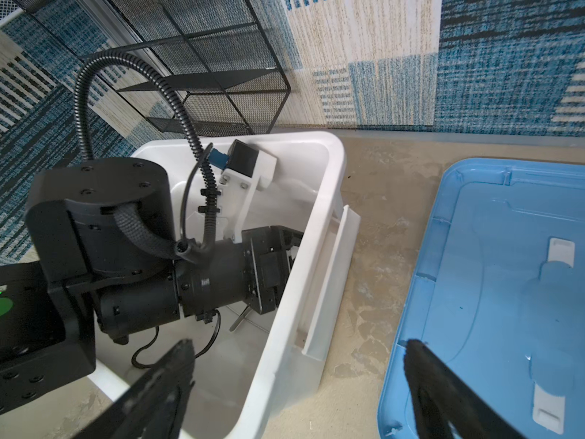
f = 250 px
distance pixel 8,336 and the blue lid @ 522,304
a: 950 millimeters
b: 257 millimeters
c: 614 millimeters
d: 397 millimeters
d

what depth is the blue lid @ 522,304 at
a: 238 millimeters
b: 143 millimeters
a

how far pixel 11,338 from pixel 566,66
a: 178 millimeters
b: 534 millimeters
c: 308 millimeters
b

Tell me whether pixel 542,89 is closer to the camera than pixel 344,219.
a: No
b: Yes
a

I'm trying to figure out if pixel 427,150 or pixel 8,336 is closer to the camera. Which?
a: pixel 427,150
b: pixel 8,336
b

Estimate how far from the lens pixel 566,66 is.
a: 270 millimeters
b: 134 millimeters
a

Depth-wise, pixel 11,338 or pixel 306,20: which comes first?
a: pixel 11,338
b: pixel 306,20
a

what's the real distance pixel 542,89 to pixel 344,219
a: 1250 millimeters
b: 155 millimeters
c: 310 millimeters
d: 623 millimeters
c

